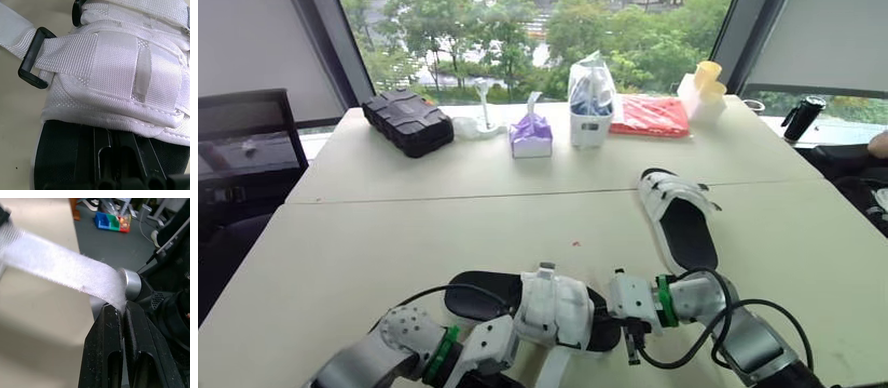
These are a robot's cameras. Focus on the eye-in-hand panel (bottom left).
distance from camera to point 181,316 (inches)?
7.5 inches.
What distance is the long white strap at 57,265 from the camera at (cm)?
8.4 centimeters.
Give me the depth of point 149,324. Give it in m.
0.070 meters.
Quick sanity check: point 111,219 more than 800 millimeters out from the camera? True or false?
True.
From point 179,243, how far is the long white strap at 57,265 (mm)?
438 millimeters.
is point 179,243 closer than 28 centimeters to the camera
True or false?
False.
